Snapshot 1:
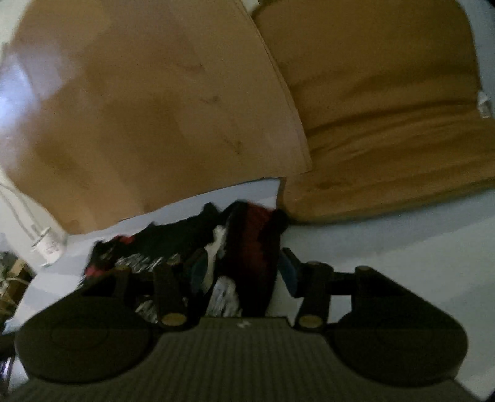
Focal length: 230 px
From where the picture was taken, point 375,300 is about 63 mm away.
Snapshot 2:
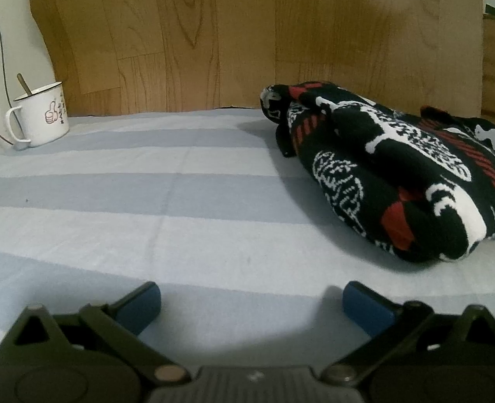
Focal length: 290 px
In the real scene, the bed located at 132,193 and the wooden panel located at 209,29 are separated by 273 mm, point to point.
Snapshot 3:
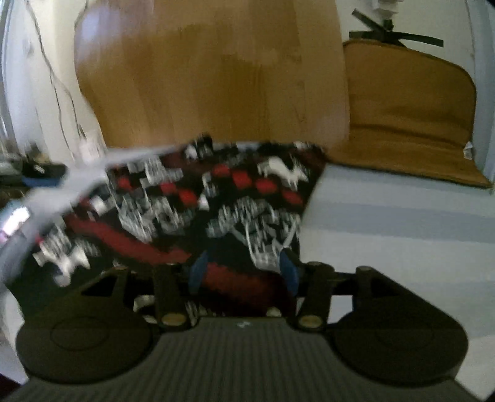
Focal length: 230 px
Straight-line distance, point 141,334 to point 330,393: 48 mm.
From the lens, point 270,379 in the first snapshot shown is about 38 mm away.
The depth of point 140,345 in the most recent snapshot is 45 mm.
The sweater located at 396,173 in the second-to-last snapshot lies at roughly 149 mm from the camera.
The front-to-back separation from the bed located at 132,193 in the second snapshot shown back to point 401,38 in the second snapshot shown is 105 mm.
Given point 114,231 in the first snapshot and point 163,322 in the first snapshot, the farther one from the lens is point 114,231 in the first snapshot.
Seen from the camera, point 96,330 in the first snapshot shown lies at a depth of 47 mm.
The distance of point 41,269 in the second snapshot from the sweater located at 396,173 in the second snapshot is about 240 mm.
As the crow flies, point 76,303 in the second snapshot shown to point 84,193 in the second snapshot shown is 125 mm.
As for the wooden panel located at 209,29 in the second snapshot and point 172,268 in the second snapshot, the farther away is the wooden panel located at 209,29 in the second snapshot.
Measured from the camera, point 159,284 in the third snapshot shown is 80 mm away.
